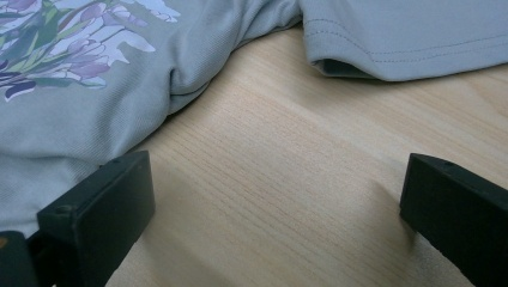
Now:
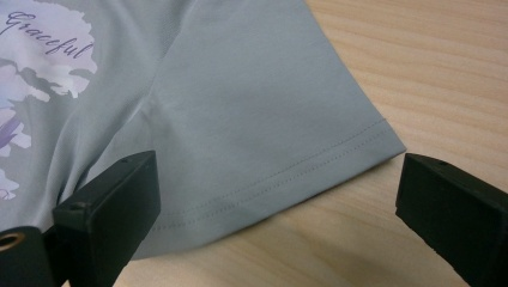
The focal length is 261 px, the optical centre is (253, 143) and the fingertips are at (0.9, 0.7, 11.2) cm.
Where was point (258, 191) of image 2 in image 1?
[439, 53]
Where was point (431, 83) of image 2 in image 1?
out of view
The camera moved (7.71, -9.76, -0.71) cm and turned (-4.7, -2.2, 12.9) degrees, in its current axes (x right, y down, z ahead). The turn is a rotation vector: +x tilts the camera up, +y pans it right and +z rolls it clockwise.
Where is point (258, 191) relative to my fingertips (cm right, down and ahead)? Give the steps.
Match in image 1: (439, 53)
Lens distortion: small
Without the rotation = (439, 53) rotated by (4.7, 2.2, -12.9) degrees = (433, -18)
Parallax in y = -18 - 191 = -209 px
Pixels from centre = -18 - 143 = -161 px
Depth = (focal length * move down - pixels from centre * move ahead) / parallax = (261 * (-9.76) - (-161) * (-0.71)) / (-209) = (-2547.36 - 114.31) / (-209) = -2661.67 / (-209) = 12.7 cm
Right of the camera = (x - centre x) * depth / focal length = (258 - 253) * 12.7 / 261 = 0.2 cm
Down from the camera = (y - centre y) * depth / focal length = (191 - 143) * 12.7 / 261 = 2.3 cm
From the fingertips = (right, down, depth) - fingertips = (0.2, 2.3, 12.7) - (0.9, 0.7, 11.2) = (-0.7, 1.6, 1.5) cm
Between the fingers? no
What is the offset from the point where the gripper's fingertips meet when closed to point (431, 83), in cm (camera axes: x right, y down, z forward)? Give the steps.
Match in image 1: out of view, so can't triangulate
Estimated depth ~ 13.9 cm
Right of the camera = (x - centre x) * depth / focal length = (431 - 253) * 13.9 / 261 = 9.5 cm
Down from the camera = (y - centre y) * depth / focal length = (83 - 143) * 13.9 / 261 = -3.2 cm
From the fingertips = (right, down, depth) - fingertips = (9.5, -3.2, 13.9) - (0.9, 0.7, 11.2) = (8.6, -3.9, 2.7) cm
Between the fingers? no
